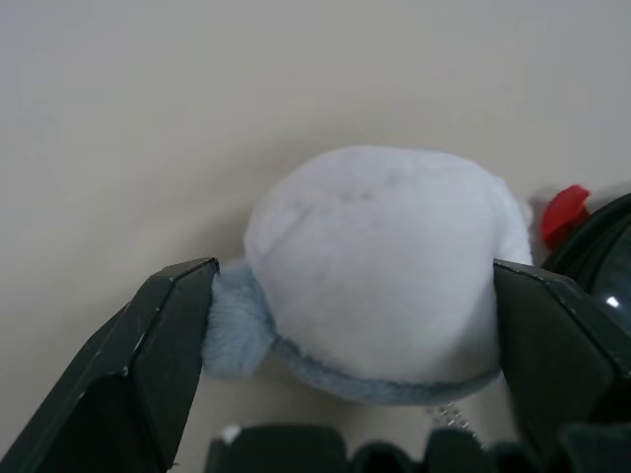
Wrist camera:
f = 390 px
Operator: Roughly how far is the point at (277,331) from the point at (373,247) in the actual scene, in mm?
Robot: about 29 mm
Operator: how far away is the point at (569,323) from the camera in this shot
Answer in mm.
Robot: about 66 mm
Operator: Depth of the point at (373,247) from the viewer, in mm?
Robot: about 79 mm
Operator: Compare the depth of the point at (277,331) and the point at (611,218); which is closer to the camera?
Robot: the point at (277,331)
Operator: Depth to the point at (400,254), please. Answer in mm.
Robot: about 78 mm
